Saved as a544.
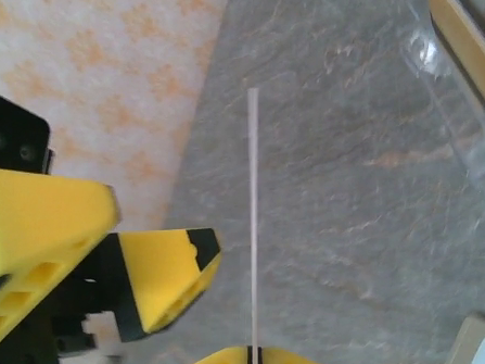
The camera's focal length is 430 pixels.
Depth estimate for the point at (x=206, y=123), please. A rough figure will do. About 60 centimetres from the camera.
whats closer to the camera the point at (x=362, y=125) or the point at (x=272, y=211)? The point at (x=362, y=125) is closer.
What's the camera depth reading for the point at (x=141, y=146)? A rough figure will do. Roughly 67 centimetres from the viewpoint.
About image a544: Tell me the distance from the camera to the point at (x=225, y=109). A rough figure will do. Looks like 56 centimetres.
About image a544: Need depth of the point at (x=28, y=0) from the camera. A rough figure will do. Maybe 58 centimetres.
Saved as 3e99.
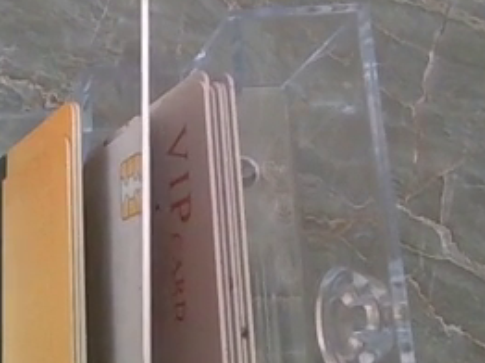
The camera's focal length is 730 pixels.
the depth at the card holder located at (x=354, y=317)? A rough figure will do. Looks like 21 centimetres.
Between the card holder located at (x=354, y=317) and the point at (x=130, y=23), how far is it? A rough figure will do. Roughly 11 centimetres in a straight line.
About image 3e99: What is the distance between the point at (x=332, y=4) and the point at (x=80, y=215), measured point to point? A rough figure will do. Around 14 centimetres.
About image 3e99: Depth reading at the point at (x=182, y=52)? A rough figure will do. Roughly 22 centimetres from the viewpoint.
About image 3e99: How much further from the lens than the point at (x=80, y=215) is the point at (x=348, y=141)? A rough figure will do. Roughly 9 centimetres farther from the camera.
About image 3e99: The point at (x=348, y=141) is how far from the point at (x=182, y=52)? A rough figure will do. About 6 centimetres, straight-line.
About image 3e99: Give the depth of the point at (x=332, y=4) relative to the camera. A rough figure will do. Roughly 24 centimetres.
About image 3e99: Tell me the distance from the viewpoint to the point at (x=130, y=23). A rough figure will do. It's roughly 22 centimetres from the lens.
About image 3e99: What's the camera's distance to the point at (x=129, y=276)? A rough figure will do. I'd say 12 centimetres.
